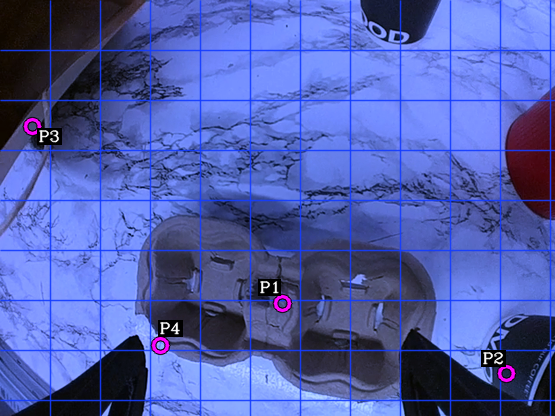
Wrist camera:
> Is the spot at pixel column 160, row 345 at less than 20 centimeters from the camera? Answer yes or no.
no
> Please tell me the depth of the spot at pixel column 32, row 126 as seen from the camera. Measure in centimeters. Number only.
16.9
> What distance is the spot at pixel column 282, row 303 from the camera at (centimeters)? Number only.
18.4
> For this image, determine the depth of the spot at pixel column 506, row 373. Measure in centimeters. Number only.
13.7
